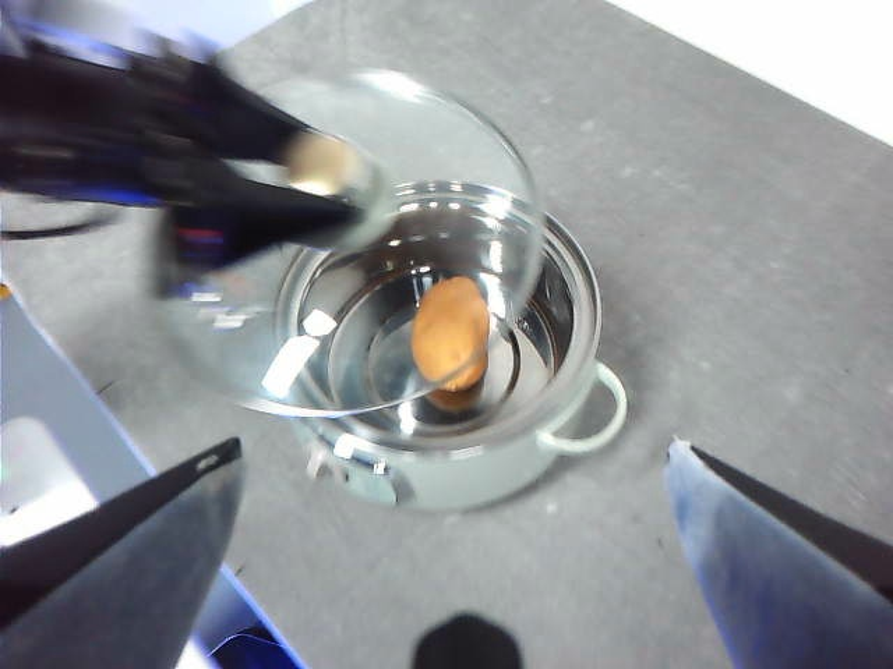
How far in the gripper's pointing direction does the lid @ column 302, row 331 lie beyond the fingertips?
A. 47 cm
B. 33 cm
C. 68 cm
B
Left or right: where is the lid @ column 302, row 331 relative to the jaws?
A. right
B. left
B
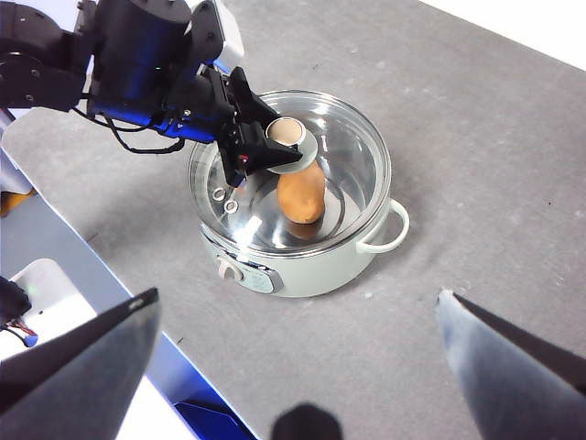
How far in the gripper's pointing direction does the pot @ column 279, row 257 lie beyond the fingertips?
A. 53 cm
B. 14 cm
C. 28 cm
C
Left or right: where is the pot @ column 279, row 257 relative to the jaws?
A. left
B. right
A
